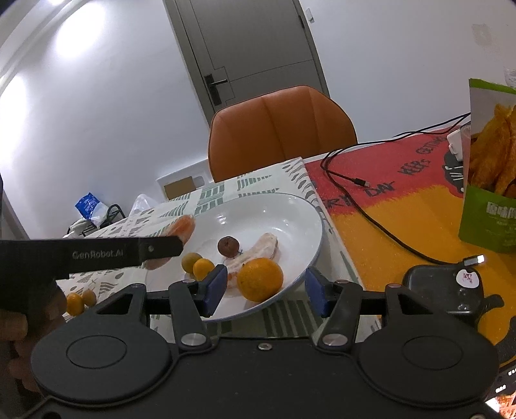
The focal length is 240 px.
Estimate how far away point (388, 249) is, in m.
0.230
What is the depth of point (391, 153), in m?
0.431
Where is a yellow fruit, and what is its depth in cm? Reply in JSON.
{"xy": [260, 278], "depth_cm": 19.6}
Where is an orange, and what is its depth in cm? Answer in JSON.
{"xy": [74, 300], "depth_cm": 26.5}
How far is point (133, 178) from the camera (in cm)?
173.4
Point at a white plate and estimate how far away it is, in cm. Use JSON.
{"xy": [285, 216], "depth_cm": 29.4}
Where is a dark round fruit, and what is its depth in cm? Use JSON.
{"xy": [228, 246], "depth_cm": 27.4}
